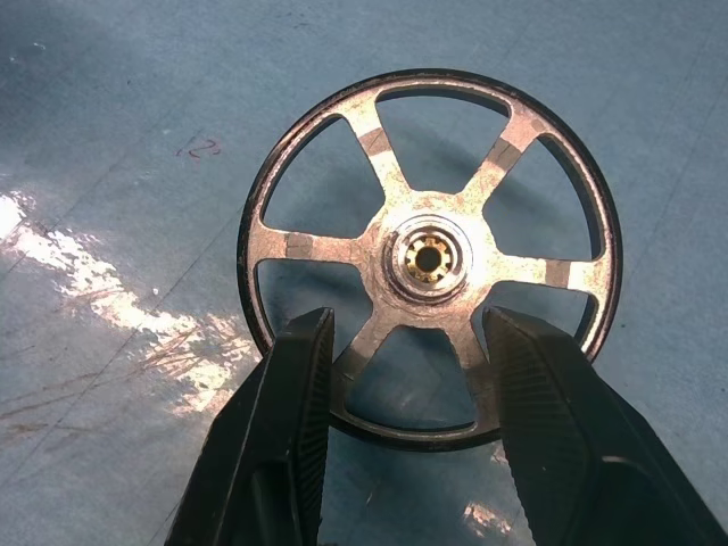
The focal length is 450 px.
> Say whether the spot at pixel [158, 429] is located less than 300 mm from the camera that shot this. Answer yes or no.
yes
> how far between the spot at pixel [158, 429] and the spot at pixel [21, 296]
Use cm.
5.4 cm
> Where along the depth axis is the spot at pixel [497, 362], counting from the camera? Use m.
0.087 m
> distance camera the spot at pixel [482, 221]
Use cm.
9.5 cm
